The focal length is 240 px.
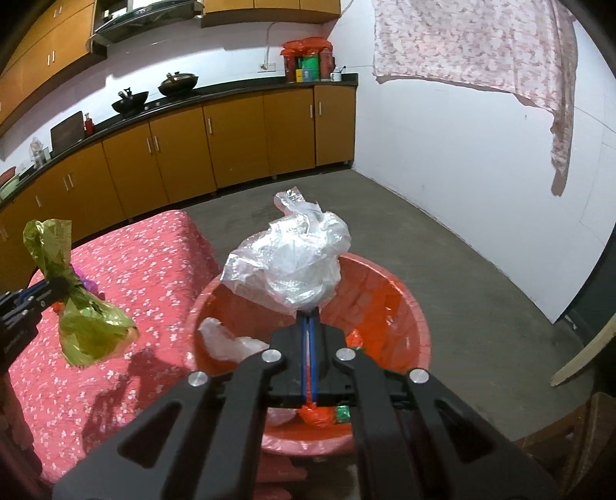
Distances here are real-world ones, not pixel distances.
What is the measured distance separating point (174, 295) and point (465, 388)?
2.754ft

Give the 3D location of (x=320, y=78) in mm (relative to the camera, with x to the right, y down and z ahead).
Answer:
(115, -1502, 1646)

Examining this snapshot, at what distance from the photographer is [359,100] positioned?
1568 millimetres

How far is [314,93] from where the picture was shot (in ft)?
4.79

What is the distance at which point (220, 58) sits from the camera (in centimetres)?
141.3

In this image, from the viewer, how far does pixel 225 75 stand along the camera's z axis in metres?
1.53

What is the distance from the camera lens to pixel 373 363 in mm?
74

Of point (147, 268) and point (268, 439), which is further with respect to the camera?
point (147, 268)

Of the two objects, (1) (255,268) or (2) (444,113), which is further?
(2) (444,113)

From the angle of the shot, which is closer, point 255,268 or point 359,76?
point 255,268

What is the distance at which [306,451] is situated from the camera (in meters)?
0.14

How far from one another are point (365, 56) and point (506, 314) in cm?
186.0

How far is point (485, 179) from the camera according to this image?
894mm

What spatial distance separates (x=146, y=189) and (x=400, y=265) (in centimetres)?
168.0

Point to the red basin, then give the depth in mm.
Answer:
(416, 327), 245 mm

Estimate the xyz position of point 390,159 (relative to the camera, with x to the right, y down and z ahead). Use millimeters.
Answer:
(597, -655, 1526)

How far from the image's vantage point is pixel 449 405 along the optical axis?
0.05m

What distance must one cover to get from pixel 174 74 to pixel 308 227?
6.188 feet
